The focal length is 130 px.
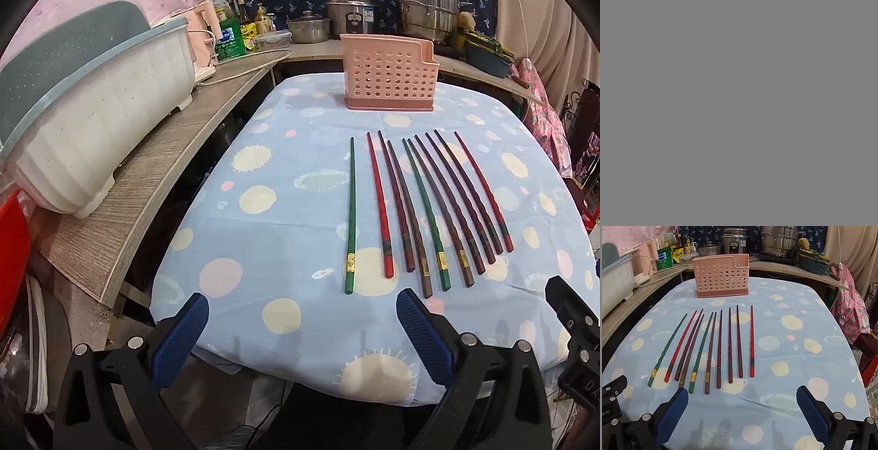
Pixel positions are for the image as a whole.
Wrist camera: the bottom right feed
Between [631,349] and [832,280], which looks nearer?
[631,349]

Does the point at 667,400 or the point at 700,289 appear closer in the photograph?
the point at 667,400

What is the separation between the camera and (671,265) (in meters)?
0.755

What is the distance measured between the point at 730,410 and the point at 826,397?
0.561 ft

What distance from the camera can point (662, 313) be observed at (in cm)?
39.6

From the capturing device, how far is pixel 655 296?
0.598 m

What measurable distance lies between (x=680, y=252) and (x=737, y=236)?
1.600ft

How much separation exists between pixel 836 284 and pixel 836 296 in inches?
6.18

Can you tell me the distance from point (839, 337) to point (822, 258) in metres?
0.668

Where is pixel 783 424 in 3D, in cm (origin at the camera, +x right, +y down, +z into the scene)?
(6.6, 12.8, 16.2)

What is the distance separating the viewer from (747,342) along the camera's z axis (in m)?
0.289

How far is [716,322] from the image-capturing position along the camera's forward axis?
0.342 meters

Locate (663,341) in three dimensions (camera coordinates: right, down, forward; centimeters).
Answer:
(-19.4, 0.6, 29.8)

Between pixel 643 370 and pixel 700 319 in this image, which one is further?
pixel 700 319

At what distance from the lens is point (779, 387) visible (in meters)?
0.210

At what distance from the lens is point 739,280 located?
0.425m

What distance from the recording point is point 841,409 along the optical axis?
16.3 cm
